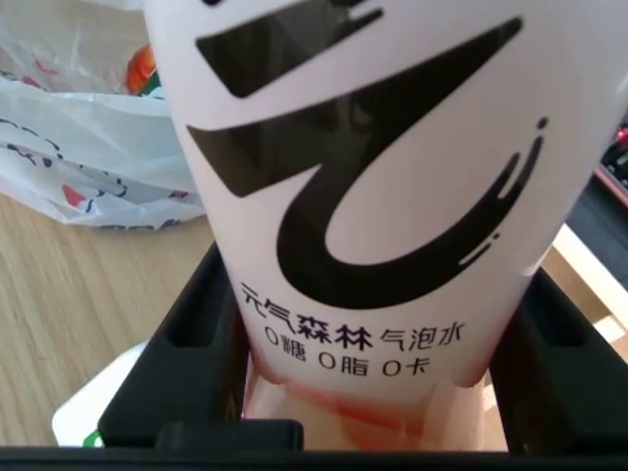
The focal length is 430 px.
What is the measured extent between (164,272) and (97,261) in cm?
3.9

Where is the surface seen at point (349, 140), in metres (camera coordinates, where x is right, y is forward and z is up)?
(0.004, 0.050, 0.011)

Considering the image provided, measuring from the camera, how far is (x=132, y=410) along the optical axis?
0.229ft

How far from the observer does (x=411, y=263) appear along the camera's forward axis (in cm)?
6.0

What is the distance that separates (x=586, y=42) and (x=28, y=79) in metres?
0.337

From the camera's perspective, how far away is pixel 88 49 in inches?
14.06

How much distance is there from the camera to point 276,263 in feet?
0.216

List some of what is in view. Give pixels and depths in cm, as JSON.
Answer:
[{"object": "bottle", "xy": [360, 170], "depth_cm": 5.2}]

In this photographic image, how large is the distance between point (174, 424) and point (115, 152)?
20.6 centimetres

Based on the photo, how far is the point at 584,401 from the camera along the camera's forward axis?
0.068m

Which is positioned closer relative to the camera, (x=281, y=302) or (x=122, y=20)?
(x=281, y=302)

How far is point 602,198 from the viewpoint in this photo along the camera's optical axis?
1753 mm

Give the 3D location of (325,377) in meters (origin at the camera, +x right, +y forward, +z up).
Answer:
(0.002, 0.080, -0.027)

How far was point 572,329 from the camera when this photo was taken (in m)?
0.082

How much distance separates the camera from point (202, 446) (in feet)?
0.206

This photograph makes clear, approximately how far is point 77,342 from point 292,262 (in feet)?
0.586

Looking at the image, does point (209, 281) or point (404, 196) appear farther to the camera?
point (209, 281)
